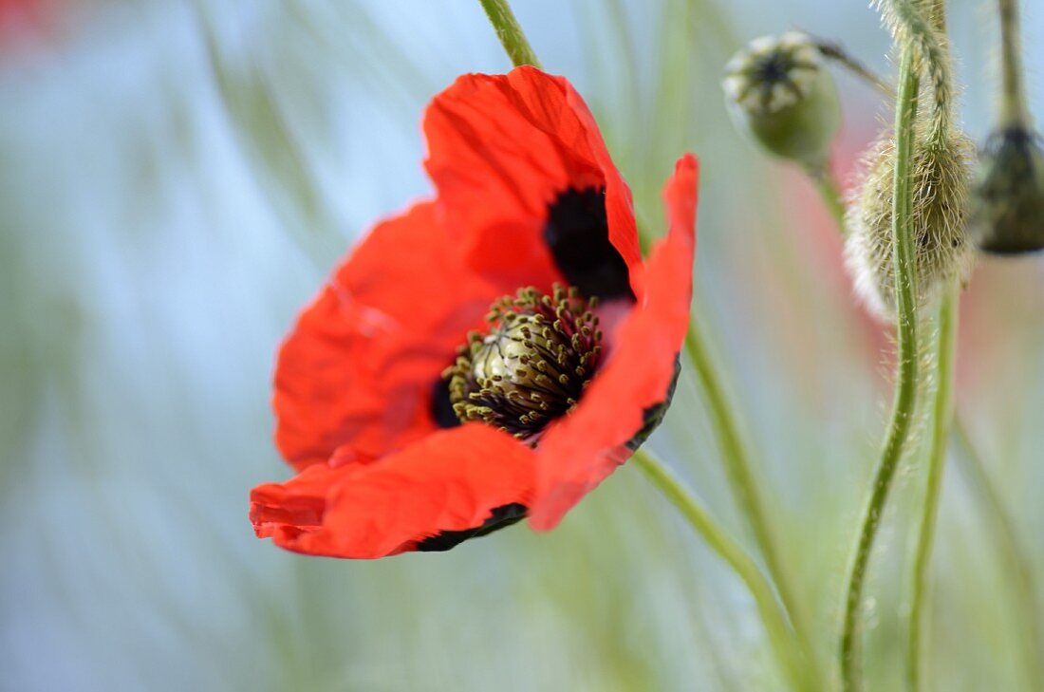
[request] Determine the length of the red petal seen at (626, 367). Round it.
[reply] approximately 4 cm
